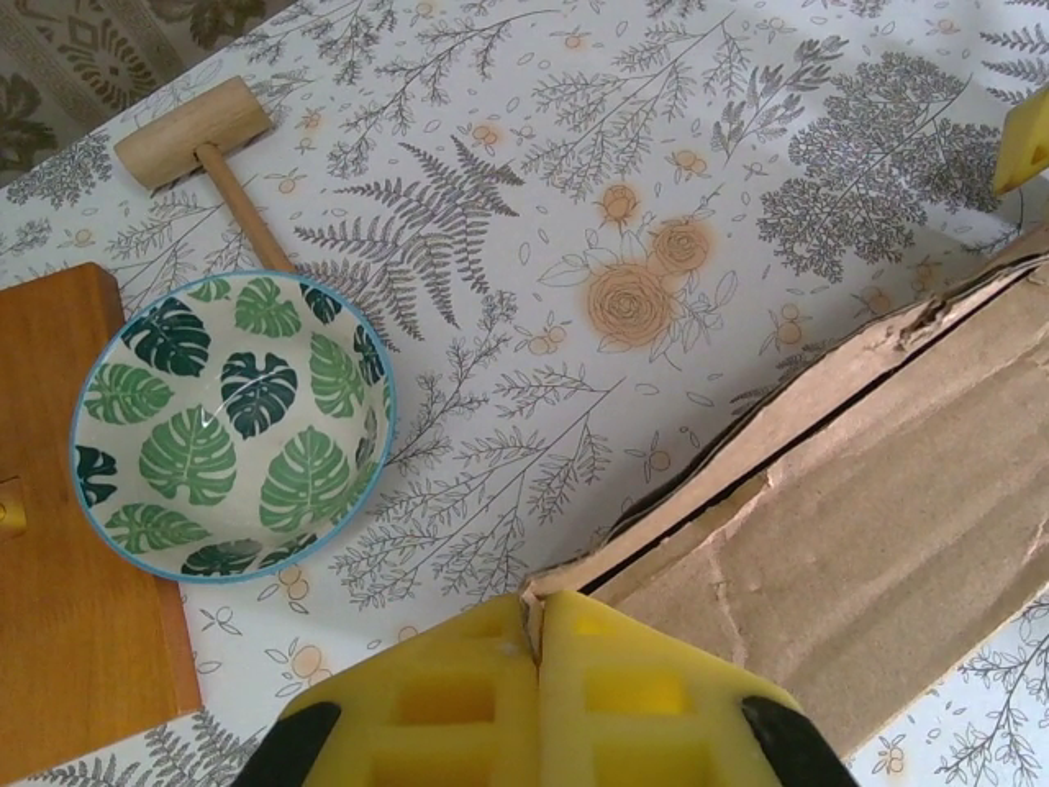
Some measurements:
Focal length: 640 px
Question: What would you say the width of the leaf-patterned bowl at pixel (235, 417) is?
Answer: 12.1 centimetres

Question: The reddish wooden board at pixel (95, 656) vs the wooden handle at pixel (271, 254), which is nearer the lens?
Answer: the reddish wooden board

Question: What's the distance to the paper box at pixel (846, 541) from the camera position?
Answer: 26.8 centimetres

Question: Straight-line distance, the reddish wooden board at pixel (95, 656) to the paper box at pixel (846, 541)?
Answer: 30.9 centimetres

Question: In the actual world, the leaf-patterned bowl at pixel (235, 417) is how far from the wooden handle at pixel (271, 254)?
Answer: 8.1 centimetres

